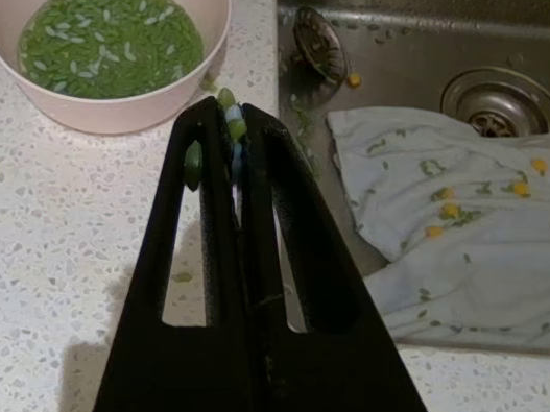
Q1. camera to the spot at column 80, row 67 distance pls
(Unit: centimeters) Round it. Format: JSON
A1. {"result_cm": 34}

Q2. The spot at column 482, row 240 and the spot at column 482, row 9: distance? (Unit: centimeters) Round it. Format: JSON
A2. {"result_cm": 24}

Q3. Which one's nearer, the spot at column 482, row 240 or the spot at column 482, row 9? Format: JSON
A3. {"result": "spot at column 482, row 240"}

